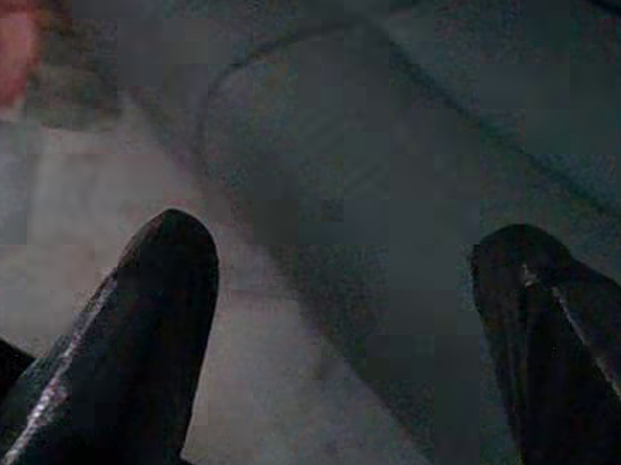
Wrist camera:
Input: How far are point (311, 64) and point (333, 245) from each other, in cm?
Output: 19.1 centimetres
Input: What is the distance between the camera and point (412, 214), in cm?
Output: 44.1 centimetres
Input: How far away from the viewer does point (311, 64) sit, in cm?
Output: 54.8 centimetres
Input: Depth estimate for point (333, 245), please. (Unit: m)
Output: 0.473 metres
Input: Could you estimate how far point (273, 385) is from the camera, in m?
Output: 0.766 metres
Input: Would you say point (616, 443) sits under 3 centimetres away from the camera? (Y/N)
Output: N
